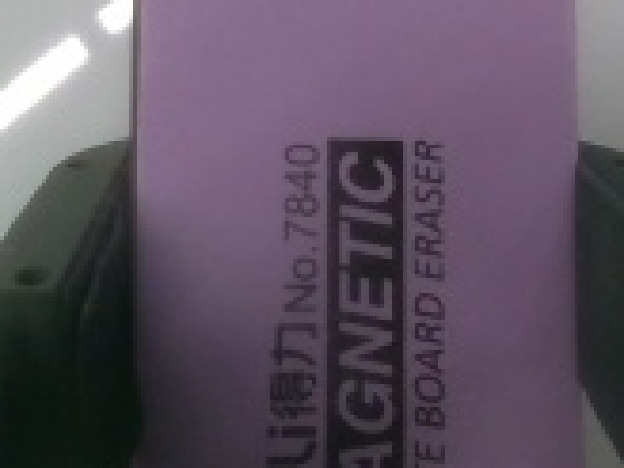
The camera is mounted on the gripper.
Operator: How much is the distance from the eraser @ (355, 249) to pixel (272, 127)?
A) 0.031 m
B) 0.015 m
Robot: B) 0.015 m
Operator: Tell me the distance between the camera and pixel (43, 409).
A) 0.069 m
B) 0.033 m
Robot: A) 0.069 m
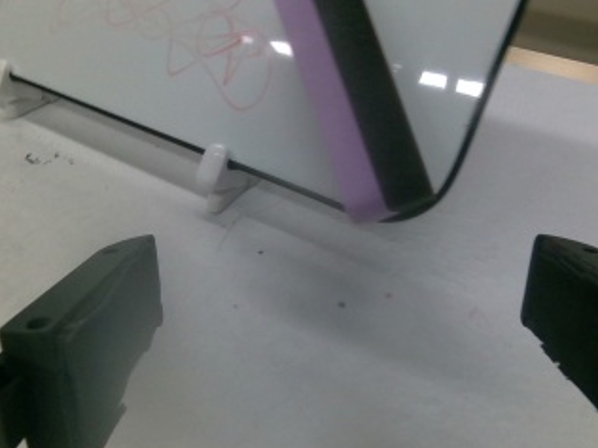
Operator: How much is the distance from the eraser @ (358, 103) to pixel (368, 112)?
Robot: 0.004 m.
Operator: Tell me the distance between the camera and the eraser @ (358, 103).
A) 0.246 m
B) 0.070 m
C) 0.463 m
D) 0.131 m
Robot: D) 0.131 m
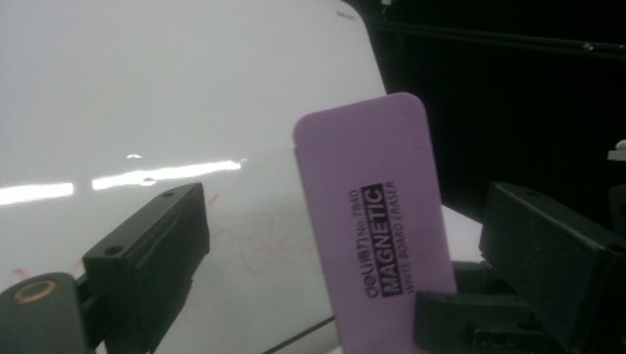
Operator: How much is the distance from the eraser @ (369, 221) to pixel (383, 161)?
A) 0.012 m
B) 0.023 m
C) 0.045 m
D) 0.006 m
Robot: B) 0.023 m
Operator: Tell me the distance between the camera and pixel (291, 137).
A) 0.132 m
B) 0.250 m
Robot: B) 0.250 m
